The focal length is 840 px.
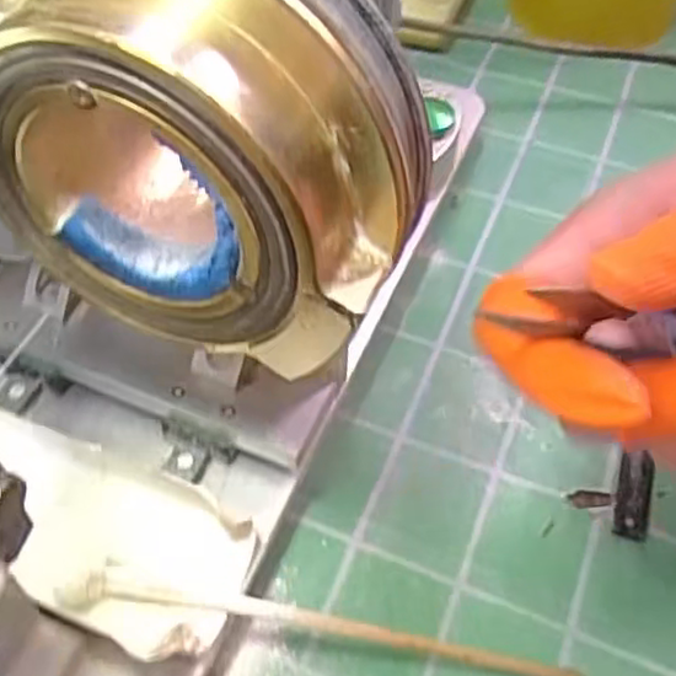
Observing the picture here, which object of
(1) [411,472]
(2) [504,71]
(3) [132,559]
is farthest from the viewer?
(2) [504,71]

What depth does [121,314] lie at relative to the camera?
0.23 metres

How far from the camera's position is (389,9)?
15.66 inches

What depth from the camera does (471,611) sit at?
28.7cm

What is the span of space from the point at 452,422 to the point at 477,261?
8.7 centimetres

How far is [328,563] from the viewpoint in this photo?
0.30 metres

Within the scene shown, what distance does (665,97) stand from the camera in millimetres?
454

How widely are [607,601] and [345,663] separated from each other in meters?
0.09

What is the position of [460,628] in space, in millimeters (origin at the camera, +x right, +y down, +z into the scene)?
(40, 97, 283)

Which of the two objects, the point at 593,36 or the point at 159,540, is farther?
the point at 593,36

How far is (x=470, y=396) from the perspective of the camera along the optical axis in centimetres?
34.0

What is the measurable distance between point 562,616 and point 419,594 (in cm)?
4.8

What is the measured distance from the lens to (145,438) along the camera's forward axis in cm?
30.0

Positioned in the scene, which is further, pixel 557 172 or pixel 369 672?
pixel 557 172

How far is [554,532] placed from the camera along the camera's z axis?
0.31 m

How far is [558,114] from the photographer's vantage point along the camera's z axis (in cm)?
44.8

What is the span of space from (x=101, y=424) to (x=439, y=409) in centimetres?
13.1

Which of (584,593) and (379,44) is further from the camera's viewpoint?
(584,593)

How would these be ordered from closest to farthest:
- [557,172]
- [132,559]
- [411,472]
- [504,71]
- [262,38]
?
[262,38] < [132,559] < [411,472] < [557,172] < [504,71]

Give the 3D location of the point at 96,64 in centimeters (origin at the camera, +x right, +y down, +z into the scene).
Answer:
(-4.8, -5.5, 16.5)

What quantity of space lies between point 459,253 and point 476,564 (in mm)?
147

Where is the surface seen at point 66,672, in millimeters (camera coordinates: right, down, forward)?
(-82, 101, 248)
